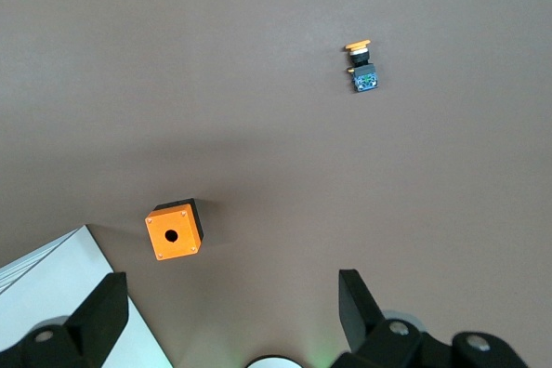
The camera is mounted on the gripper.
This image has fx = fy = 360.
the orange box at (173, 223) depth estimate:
58.9 centimetres
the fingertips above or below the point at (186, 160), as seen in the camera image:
below
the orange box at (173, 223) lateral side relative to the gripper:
left
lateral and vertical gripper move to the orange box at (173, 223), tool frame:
12.2 centimetres left, 11.5 centimetres down
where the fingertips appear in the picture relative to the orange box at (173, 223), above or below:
below
